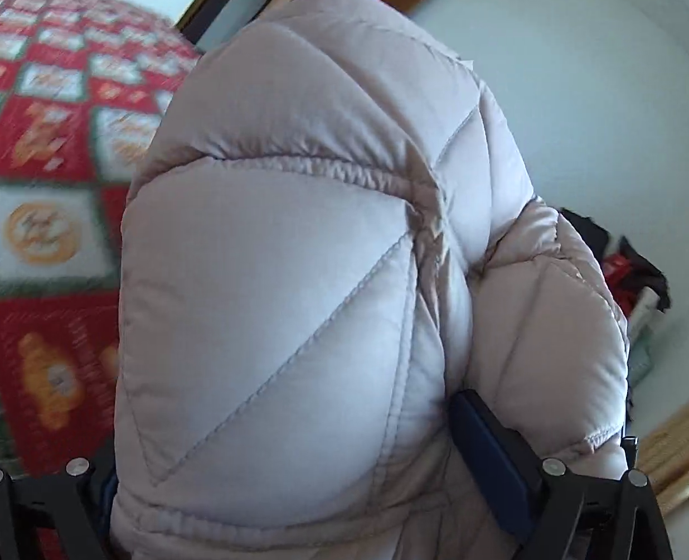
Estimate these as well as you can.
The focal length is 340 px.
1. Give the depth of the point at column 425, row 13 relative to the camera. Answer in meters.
Close to 1.746 meters.
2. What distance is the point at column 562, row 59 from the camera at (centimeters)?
Around 134.7 centimeters.
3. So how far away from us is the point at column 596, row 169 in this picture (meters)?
Its depth is about 1.323 meters.
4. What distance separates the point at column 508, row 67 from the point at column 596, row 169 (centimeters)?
I'd say 72.4 centimeters.
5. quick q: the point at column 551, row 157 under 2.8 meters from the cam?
yes
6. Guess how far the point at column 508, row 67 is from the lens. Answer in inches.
Roughly 60.0 inches.
